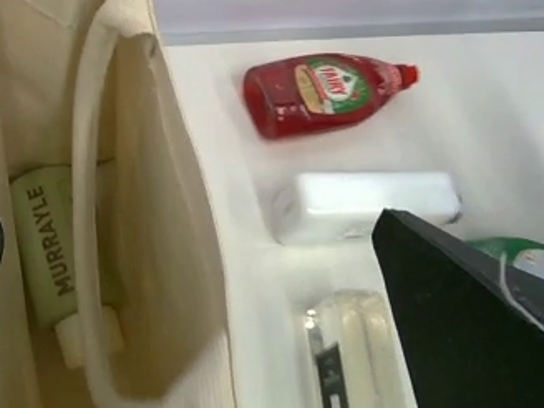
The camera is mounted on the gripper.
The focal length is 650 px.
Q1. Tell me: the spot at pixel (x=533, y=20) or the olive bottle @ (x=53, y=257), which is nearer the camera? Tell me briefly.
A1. The closer one is the olive bottle @ (x=53, y=257).

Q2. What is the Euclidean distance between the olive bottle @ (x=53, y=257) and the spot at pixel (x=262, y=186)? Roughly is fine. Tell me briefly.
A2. roughly 238 mm

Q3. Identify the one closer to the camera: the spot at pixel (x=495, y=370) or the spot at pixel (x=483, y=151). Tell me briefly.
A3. The spot at pixel (x=495, y=370).

